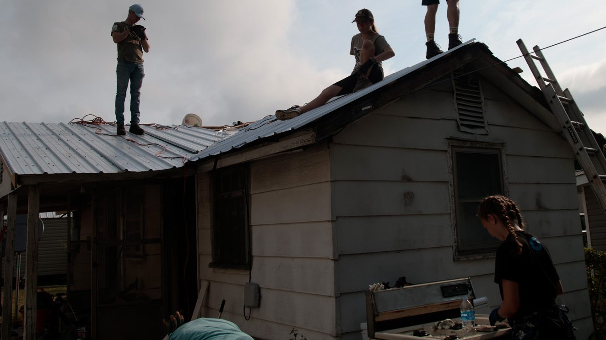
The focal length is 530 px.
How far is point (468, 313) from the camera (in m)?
3.945
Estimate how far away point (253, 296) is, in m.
6.086
